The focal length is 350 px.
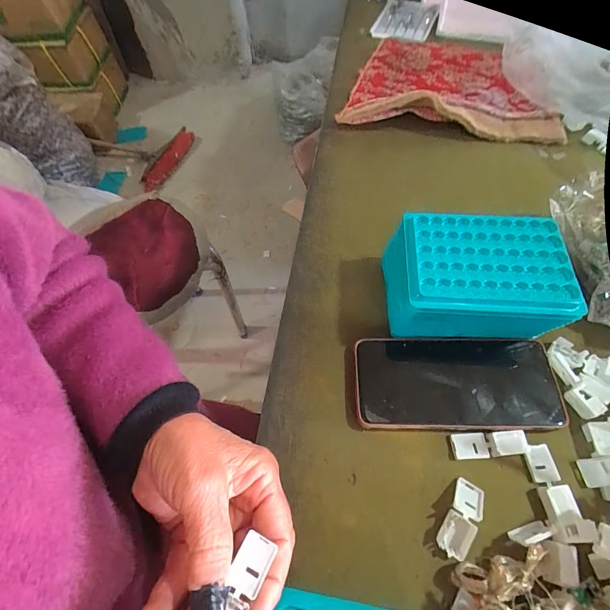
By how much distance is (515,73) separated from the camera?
0.475 metres

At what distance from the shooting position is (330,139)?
1.569 ft

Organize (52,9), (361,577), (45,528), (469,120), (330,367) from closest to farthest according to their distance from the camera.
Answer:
1. (45,528)
2. (361,577)
3. (330,367)
4. (469,120)
5. (52,9)

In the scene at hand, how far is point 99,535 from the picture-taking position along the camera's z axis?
0.688 feet

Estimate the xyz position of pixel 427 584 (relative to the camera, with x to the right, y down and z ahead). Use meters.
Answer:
(0.084, 0.192, 0.243)

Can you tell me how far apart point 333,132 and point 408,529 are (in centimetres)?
45.6

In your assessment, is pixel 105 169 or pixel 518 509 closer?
pixel 518 509

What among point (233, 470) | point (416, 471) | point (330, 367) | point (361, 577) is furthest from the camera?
point (330, 367)

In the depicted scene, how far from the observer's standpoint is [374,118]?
47.1 centimetres

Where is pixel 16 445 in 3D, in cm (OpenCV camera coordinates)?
(-13.7, 6.7, 16.8)

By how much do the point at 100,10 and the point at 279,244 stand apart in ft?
5.275

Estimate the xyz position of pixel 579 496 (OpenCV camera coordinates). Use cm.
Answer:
(20.6, 14.3, 26.6)

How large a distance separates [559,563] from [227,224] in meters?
1.281

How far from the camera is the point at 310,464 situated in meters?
0.282

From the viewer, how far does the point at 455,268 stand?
28.1cm

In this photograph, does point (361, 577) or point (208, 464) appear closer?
point (208, 464)

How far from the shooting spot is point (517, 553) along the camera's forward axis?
25.0 centimetres

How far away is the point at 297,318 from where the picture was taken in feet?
1.119

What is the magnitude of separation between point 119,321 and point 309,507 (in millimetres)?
202

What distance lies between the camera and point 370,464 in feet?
0.917

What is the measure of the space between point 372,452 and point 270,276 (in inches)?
37.59

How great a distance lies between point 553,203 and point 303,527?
1.266 ft

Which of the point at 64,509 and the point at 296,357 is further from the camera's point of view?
the point at 296,357
